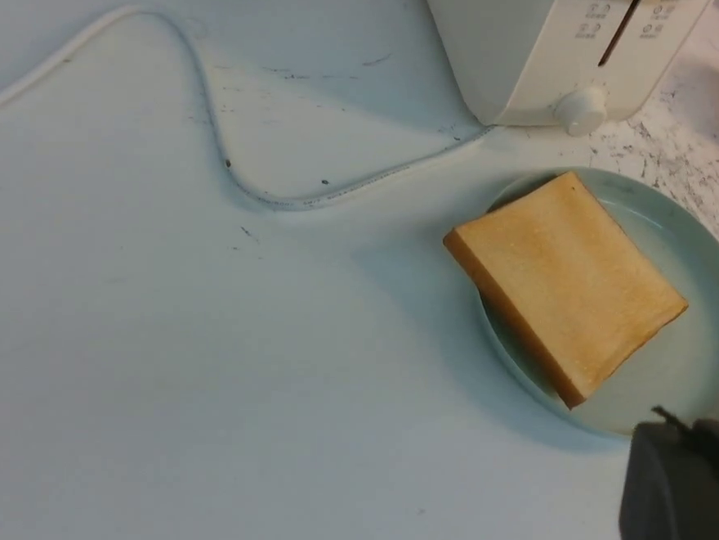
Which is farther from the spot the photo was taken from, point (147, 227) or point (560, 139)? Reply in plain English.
Point (560, 139) is further away.
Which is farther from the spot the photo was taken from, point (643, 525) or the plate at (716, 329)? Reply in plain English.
The plate at (716, 329) is further away.
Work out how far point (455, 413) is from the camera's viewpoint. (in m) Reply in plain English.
I'd estimate 0.396 m.
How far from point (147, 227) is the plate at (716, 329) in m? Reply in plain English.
About 0.351 m, straight-line.
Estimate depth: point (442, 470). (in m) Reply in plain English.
0.378 m or so.
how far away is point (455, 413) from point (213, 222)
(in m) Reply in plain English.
About 0.173 m apart.
